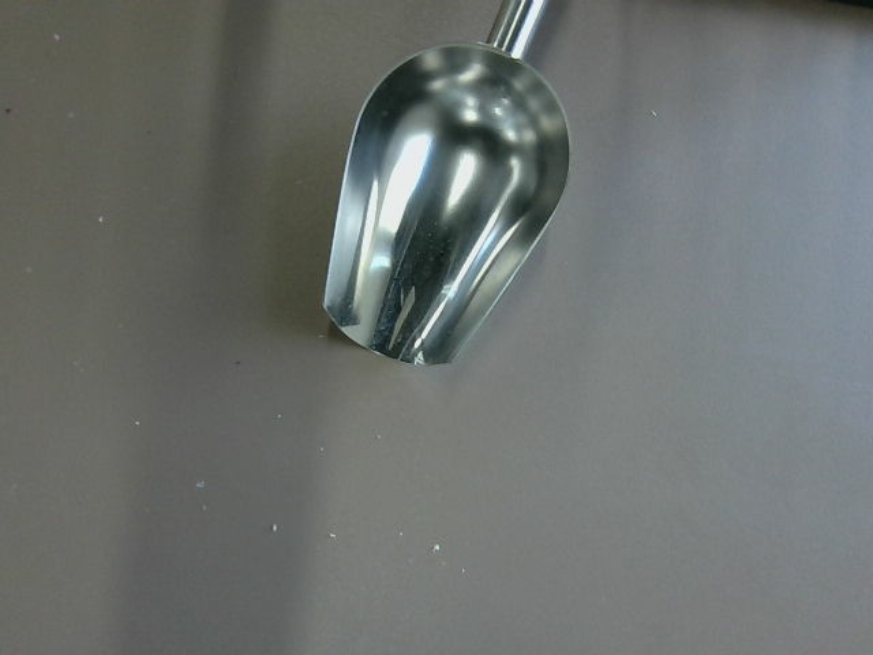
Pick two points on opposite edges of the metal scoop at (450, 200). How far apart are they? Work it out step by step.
Physical size ≈ 14.6 cm
Edges: (419, 365), (480, 43)
Apparent size = sqrt((480 - 419)^2 + (365 - 43)^2) = 328 px
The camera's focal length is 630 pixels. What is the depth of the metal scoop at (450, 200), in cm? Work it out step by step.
Depth = focal length * physical size / apparent size = 630 * 14.6 / 328 = 28.0 cm
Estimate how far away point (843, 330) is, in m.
0.325
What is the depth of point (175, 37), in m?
0.311
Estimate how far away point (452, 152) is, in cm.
29.6
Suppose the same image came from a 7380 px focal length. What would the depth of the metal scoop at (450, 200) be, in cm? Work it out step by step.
Depth = focal length * physical size / apparent size = 7380 * 14.6 / 328 = 328.5 cm
